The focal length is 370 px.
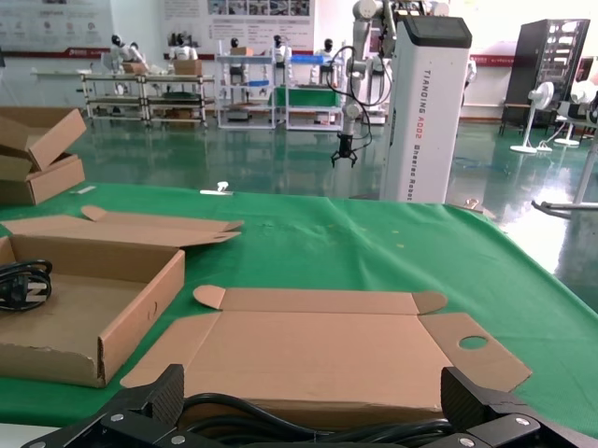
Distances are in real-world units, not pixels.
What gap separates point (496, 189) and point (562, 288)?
267.6 cm

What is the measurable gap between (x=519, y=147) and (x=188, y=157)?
134.53 inches

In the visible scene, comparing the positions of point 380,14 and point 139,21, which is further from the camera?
point 139,21

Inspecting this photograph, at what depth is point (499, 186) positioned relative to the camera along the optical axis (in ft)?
9.62

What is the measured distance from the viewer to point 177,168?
2955 millimetres

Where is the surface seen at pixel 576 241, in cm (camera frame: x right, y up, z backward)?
(156.9, -9.0, -205.5)

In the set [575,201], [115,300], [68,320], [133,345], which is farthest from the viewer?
[575,201]

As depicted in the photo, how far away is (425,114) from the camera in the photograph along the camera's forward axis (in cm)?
145.1

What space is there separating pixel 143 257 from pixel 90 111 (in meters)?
5.25

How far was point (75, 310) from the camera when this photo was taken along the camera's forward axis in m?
0.41

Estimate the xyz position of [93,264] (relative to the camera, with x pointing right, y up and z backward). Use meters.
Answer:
(-0.269, -0.051, -0.473)

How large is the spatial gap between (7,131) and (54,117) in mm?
231

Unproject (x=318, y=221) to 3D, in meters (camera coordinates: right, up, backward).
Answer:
(0.032, 0.007, -0.674)

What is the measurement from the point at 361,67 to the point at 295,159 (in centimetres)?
149.1

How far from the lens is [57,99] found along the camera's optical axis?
4900mm

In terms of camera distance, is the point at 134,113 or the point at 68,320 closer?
the point at 68,320

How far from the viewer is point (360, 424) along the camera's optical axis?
0.25 meters

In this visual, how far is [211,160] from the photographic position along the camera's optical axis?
3234 millimetres

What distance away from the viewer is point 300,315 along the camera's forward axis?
16.05 inches

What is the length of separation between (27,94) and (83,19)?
1281mm

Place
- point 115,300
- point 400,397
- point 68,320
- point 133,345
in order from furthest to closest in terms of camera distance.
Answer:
point 115,300 → point 68,320 → point 133,345 → point 400,397

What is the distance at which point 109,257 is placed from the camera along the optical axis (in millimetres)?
466
